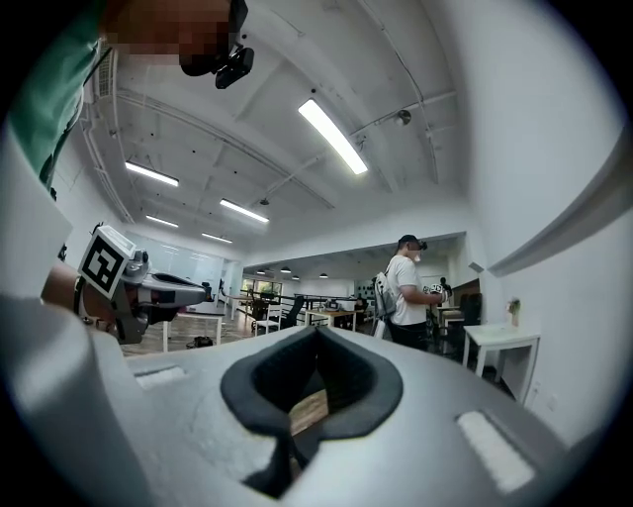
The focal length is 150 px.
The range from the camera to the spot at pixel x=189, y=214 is 17.1 ft.
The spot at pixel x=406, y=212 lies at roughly 8.7 ft from the camera.
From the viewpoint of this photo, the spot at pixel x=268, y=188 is 12.2 ft away.
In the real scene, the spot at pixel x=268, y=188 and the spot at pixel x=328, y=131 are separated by 8.9 ft, point to point.
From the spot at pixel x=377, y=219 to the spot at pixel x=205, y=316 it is 11.6 ft.
